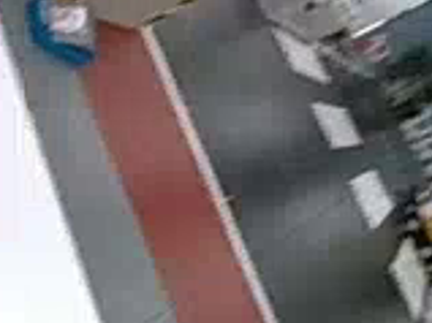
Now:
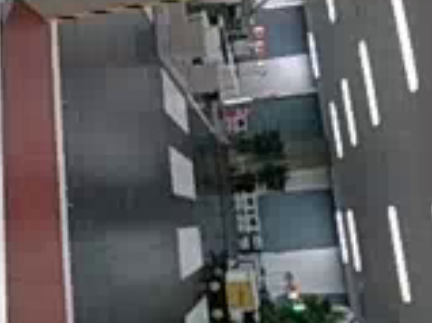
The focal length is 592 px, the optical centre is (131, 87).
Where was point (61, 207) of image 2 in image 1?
[217, 205]
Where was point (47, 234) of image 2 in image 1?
[213, 235]
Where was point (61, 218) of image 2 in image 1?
[221, 215]
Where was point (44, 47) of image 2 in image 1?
[144, 56]
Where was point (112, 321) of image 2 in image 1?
[313, 297]
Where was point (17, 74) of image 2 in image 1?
[127, 93]
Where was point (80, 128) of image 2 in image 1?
[210, 120]
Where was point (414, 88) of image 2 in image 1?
out of view
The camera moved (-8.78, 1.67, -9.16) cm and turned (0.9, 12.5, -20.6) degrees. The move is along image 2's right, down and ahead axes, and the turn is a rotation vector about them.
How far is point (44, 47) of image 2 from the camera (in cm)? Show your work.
In image 1: (144, 56)
Lens distortion: small
Without the rotation = (144, 56) rotated by (-0.9, -12.5, 20.6) degrees = (25, 48)
Disparity in x = 25 − 44 = -19 px
Pixels from centre = 25 − 131 = -106 px
Depth = (focal length × move right − pixels from centre × move ahead) / disparity = (592 × (-8.78) − (-106) × (-9.16)) / (-19) = (-5197.76 − 970.96) / (-19) = -6168.72 / (-19) = 324.7 cm
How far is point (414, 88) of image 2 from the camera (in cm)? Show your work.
In image 1: out of view, so can't triangulate
Depth by eye ≈ 620.4 cm
